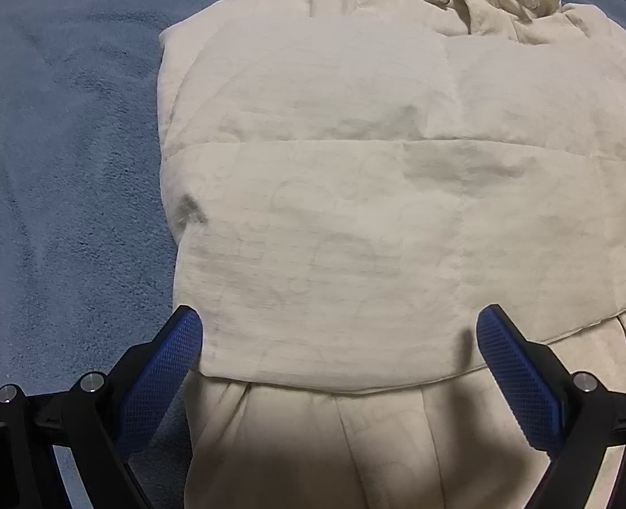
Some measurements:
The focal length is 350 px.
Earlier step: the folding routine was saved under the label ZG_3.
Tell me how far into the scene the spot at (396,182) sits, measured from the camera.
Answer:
About 0.133 metres.
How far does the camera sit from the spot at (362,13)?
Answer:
About 0.213 metres.
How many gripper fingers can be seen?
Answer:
Two
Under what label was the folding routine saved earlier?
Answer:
The folding routine was saved under the label ZG_3.
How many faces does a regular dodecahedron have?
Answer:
Twelve
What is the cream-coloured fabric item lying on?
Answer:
A blue cloth surface
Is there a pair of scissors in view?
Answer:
No
